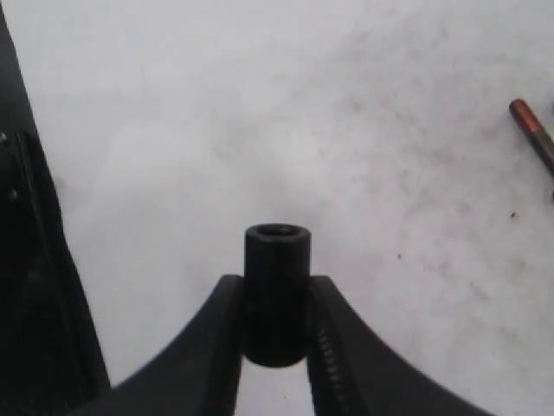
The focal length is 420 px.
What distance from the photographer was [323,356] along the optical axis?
3.63 inches

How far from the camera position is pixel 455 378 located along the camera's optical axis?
21.4cm

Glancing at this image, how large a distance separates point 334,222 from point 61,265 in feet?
0.68

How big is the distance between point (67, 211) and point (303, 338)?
293mm

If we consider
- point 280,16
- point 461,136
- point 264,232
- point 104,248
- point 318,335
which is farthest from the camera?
point 280,16

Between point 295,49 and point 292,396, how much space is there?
0.26 meters

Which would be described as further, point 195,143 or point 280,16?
point 280,16

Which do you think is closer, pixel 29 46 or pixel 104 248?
pixel 104 248

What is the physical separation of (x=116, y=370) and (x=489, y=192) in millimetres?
254

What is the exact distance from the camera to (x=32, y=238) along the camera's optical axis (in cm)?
33.4

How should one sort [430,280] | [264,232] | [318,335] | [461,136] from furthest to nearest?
[461,136] → [430,280] → [264,232] → [318,335]

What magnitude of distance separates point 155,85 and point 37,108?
131 mm

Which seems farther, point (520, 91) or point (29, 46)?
point (29, 46)

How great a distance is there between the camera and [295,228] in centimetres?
11.8

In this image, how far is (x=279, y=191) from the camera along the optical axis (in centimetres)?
29.4

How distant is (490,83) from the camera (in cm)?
28.3

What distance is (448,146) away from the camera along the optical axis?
0.27 meters

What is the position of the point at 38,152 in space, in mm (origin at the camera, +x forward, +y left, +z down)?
(385, 215, -33)

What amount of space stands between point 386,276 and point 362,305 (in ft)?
0.07

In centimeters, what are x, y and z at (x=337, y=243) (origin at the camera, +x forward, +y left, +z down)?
(26.5, -3.8, 3.4)

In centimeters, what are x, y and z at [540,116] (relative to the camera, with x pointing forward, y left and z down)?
(26.3, -16.2, -4.4)

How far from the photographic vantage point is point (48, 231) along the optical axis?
0.33 m

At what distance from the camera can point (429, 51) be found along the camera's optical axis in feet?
1.01
